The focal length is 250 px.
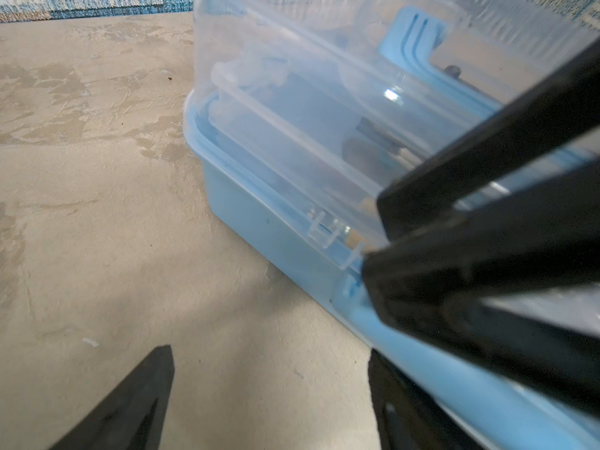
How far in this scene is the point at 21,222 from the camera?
0.144m

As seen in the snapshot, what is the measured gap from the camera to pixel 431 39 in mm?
102

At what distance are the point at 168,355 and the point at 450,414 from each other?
8.7 centimetres

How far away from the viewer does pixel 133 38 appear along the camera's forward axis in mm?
255

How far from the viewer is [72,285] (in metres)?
0.137

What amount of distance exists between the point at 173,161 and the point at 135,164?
29mm

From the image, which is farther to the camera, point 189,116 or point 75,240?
point 75,240

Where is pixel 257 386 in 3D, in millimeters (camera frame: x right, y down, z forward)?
(-24, 84, 141)

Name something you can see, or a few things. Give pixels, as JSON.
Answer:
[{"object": "clear lid", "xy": [312, 98]}]

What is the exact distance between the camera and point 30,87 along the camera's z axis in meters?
0.193

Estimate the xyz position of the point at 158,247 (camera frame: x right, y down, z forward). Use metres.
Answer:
(-0.097, 0.014, 0.161)

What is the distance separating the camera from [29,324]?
0.123 m

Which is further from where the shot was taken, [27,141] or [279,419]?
[27,141]

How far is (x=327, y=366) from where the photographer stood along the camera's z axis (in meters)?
0.155

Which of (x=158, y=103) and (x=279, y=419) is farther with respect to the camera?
(x=158, y=103)

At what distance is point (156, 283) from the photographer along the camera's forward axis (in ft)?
0.493

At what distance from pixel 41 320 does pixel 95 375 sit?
4.4 cm
